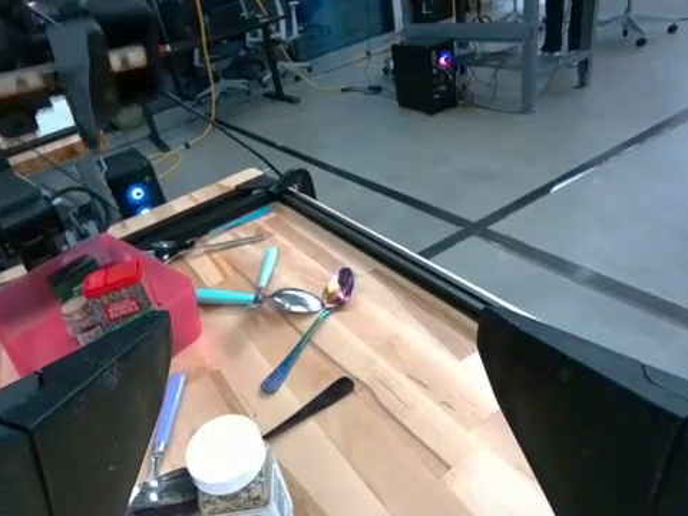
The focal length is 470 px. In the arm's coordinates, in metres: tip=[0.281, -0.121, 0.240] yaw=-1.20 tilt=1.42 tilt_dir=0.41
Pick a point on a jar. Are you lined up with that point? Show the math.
Jar: pixel (227, 459)
Spot straight below the gripper: below the image
Gap right in the image ≈ -0.086 m
Gap up in the image ≈ 0.084 m
Image right, in the arm's axes = (cos(yaw), sin(yaw)) = (cos(-1.20), sin(-1.20)) = (0.362, -0.932)
Image up, in the arm's axes = (-sin(yaw), cos(yaw)) = (0.932, 0.362)
Move = gap right × image right + gap up × image up = -0.086 × (0.362, -0.932) + 0.084 × (0.932, 0.362) = (0.047, 0.111) m
New position = tip + move = (0.281, -0.121) + (0.047, 0.111) = (0.328, -0.010) m
Length of the move = √(0.047² + 0.111²) = 0.121 m
Lined up (within 0.02 m)? 0.121 ≥ 0.02, so no
